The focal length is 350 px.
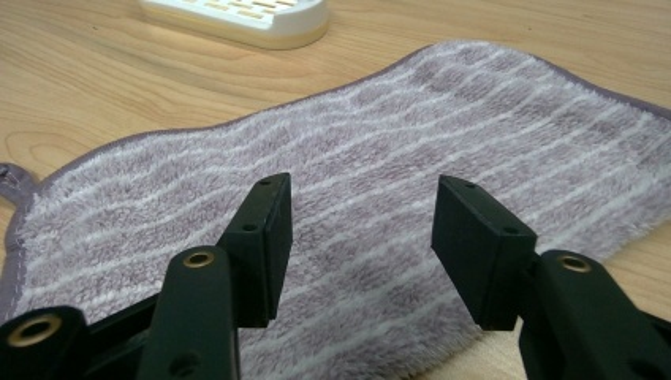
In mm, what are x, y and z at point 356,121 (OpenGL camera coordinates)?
(12, 36, -182)

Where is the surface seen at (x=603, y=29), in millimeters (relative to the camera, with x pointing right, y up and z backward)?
(202, 121, -257)

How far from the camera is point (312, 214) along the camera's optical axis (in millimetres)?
146

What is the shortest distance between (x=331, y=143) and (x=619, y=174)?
13.7 centimetres

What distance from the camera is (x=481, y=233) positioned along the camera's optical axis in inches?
3.01

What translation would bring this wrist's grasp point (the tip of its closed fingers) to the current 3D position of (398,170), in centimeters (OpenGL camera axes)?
(2.1, 1.6, -4.9)

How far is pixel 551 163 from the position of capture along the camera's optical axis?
0.541ft

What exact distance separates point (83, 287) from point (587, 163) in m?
0.225

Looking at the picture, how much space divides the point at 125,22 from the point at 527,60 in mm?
294

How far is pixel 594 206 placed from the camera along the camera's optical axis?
14.6cm

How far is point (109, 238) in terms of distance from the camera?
0.141 m

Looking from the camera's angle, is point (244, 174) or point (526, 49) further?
point (526, 49)

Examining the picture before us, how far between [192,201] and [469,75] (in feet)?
0.532

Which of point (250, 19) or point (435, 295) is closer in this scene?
point (435, 295)

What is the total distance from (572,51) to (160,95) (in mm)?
277

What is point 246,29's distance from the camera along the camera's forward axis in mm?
240

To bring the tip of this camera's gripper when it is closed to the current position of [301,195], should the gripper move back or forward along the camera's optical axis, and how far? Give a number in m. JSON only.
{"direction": "forward", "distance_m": 0.040}

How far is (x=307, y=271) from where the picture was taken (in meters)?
0.130

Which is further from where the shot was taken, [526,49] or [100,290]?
[526,49]

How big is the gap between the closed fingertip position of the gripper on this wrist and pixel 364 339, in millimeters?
44

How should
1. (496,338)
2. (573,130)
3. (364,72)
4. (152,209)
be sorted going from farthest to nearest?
(364,72) → (573,130) → (152,209) → (496,338)

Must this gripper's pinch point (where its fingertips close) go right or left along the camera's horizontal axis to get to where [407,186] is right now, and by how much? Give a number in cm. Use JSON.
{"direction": "right", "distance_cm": 2.4}

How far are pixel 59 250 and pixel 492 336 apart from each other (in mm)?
169

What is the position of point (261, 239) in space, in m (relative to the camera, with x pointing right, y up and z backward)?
(-0.015, -0.010, -0.072)

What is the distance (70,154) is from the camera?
18.2 centimetres

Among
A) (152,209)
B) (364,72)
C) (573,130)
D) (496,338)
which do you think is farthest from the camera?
(364,72)

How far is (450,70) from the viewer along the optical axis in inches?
7.80
